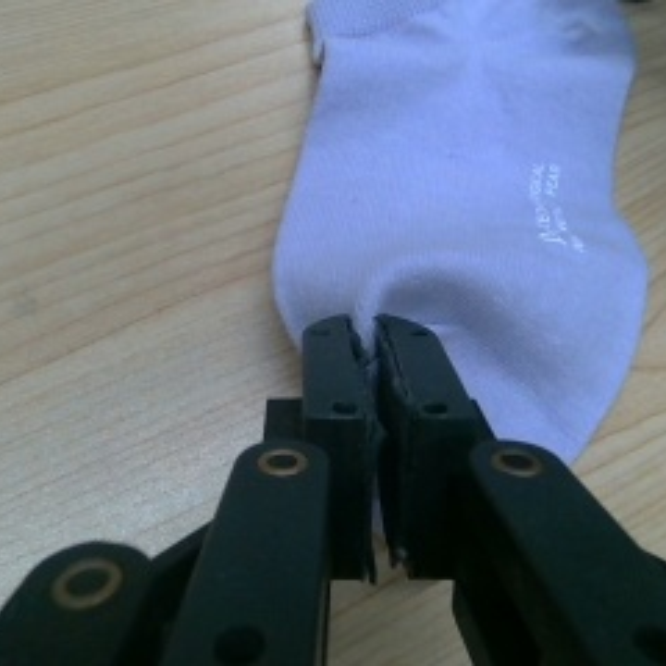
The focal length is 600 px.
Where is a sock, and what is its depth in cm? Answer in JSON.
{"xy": [456, 228], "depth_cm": 13.0}
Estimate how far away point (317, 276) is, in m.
0.122
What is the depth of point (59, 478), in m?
0.118
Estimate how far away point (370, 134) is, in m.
0.153
